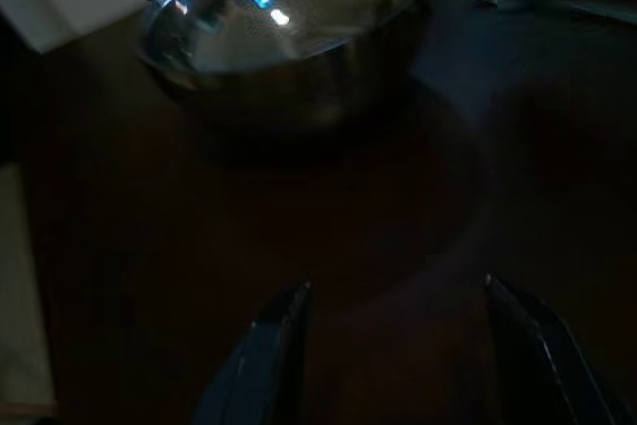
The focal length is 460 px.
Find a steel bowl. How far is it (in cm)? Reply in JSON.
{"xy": [253, 77], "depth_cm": 20.5}
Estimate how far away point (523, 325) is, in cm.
8.6
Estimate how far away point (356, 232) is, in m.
0.214
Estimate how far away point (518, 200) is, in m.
0.206
